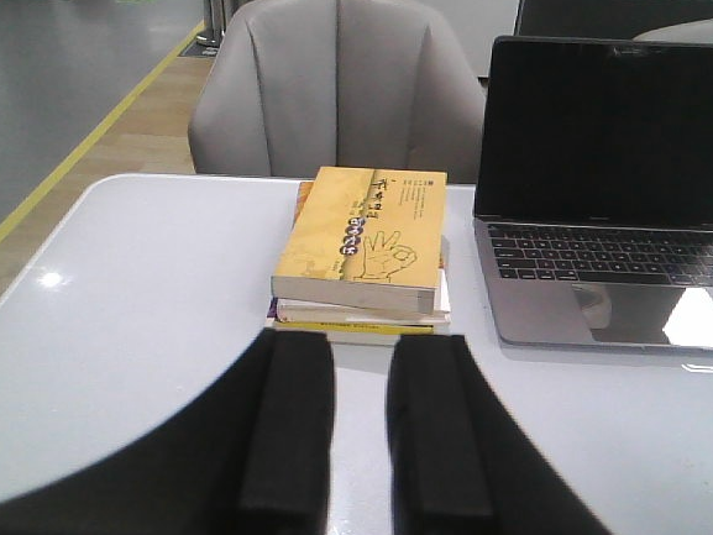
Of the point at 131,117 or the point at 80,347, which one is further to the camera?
the point at 131,117

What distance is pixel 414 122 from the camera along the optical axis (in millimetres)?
1015

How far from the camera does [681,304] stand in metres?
0.596

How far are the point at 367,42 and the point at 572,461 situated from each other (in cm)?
75.1

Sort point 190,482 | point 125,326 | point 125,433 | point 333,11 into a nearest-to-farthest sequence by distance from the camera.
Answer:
point 190,482 < point 125,433 < point 125,326 < point 333,11

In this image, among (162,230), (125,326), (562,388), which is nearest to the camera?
(562,388)

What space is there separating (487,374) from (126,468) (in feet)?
1.583

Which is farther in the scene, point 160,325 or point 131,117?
point 131,117

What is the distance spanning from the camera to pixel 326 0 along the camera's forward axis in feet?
3.234

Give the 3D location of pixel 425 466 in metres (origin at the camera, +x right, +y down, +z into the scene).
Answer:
(0.009, 0.025, 0.079)

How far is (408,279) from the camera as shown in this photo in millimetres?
522

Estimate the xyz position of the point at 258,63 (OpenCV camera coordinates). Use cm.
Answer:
(-15.7, -32.8, 96.5)

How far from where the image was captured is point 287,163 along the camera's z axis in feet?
3.418

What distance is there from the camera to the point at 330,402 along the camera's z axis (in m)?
0.097

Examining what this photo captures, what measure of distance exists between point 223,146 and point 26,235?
4.635 feet

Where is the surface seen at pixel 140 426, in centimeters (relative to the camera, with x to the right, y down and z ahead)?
(-16.7, 12.3, 48.1)

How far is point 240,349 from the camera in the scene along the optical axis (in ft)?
1.803

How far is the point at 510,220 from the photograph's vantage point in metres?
0.710

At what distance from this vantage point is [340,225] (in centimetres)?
59.5

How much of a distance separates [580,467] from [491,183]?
0.341 m

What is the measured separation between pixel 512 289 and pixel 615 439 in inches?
6.95

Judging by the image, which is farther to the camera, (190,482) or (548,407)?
(548,407)

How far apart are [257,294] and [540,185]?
0.345 metres
